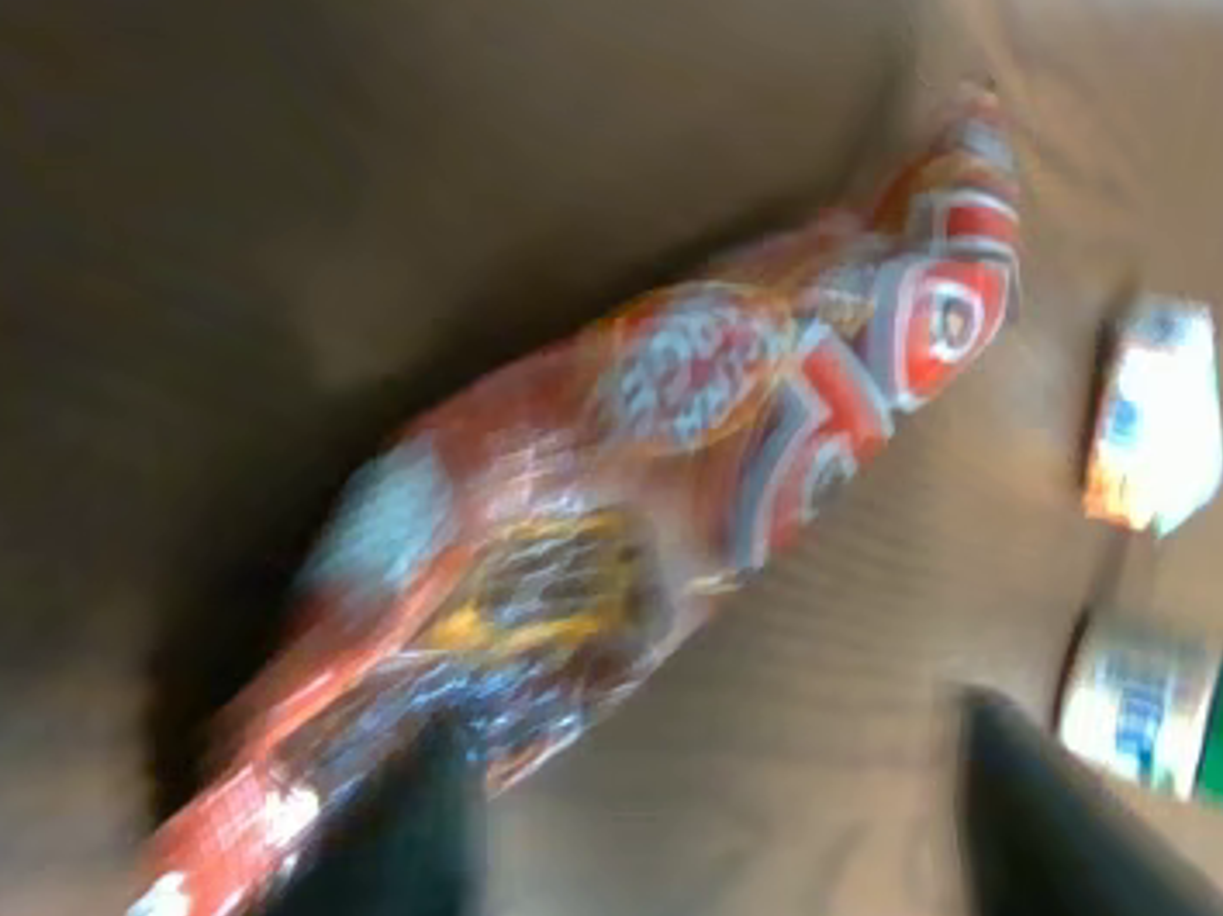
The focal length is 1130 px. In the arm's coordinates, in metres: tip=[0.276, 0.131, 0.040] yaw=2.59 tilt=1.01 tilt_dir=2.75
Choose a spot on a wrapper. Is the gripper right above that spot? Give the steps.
Wrapper: pixel (609, 506)
Where the gripper would land: (428, 683)
Offset right in the picture ≈ 0.025 m
Offset up in the picture ≈ 0.012 m
Picture right, in the arm's axes = (cos(yaw), sin(yaw)) = (cos(2.59), sin(2.59)) = (-0.852, 0.524)
Picture up, in the arm's axes = (-sin(yaw), cos(yaw)) = (-0.524, -0.852)
Move = offset right × picture right + offset up × picture up = 0.025 × (-0.852, 0.524) + 0.012 × (-0.524, -0.852) = (-0.028, 0.003) m
New position = tip + move = (0.276, 0.131) + (-0.028, 0.003) = (0.248, 0.134) m
Length of the move = √((-0.028)² + 0.003²) = 0.028 m
Lined up (within 0.02 m)? 0.028 ≥ 0.02, so no
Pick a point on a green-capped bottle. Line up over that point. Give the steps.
Green-capped bottle: pixel (1165, 706)
Where the gripper would land: (428, 683)
Offset right in the picture ≈ 0.388 m
Offset up in the picture ≈ -0.206 m
Picture right, in the arm's axes = (cos(yaw), sin(yaw)) = (cos(2.59), sin(2.59)) = (-0.852, 0.524)
Picture up, in the arm's axes = (-sin(yaw), cos(yaw)) = (-0.524, -0.852)
Move = offset right × picture right + offset up × picture up = 0.388 × (-0.852, 0.524) + (-0.206) × (-0.524, -0.852) = (-0.223, 0.379) m
New position = tip + move = (0.276, 0.131) + (-0.223, 0.379) = (0.053, 0.510) m
Length of the move = √((-0.223)² + 0.379²) = 0.440 m
Lined up already (within 0.02 m)? 0.440 ≥ 0.02, so no
